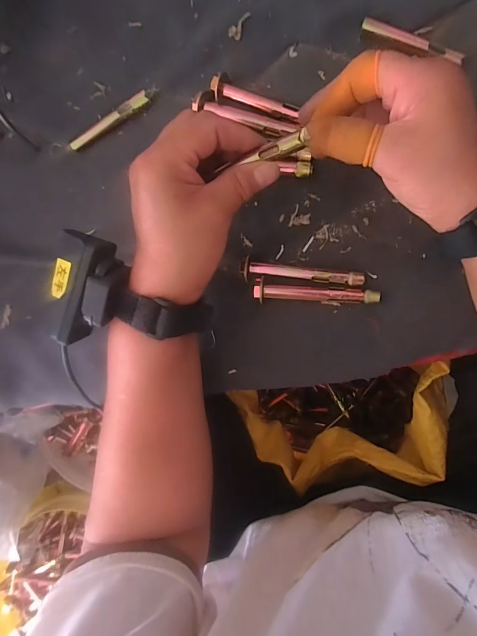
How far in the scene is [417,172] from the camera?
186 millimetres

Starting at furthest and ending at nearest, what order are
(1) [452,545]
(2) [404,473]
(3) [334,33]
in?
(2) [404,473] > (3) [334,33] > (1) [452,545]

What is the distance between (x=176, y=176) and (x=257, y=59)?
17.3 cm

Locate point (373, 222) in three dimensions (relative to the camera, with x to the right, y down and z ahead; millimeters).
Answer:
(115, -81, 279)

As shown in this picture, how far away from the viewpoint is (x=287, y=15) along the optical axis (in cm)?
27.8

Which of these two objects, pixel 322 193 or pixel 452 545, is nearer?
pixel 452 545

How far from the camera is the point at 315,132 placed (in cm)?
20.3

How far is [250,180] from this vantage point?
0.227 meters

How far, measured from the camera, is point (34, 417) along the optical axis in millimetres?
560

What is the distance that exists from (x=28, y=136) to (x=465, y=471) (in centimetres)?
60.0

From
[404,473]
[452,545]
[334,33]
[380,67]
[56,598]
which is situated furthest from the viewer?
[404,473]

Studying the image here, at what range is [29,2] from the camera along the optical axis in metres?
0.323

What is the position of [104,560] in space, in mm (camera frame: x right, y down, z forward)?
(-92, 172, 250)

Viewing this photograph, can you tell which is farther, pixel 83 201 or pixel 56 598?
pixel 83 201

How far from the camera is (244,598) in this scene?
228 millimetres

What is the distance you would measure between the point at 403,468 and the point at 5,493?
58.9 cm

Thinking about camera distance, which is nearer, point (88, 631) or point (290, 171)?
point (88, 631)

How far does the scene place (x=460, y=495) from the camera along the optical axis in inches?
15.75

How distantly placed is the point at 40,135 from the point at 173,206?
22.9 centimetres

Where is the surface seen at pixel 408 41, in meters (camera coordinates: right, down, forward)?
(0.133, -0.213, 0.254)

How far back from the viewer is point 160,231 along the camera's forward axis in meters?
0.208

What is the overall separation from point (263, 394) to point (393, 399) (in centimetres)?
21.0

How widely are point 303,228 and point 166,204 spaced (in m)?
0.132
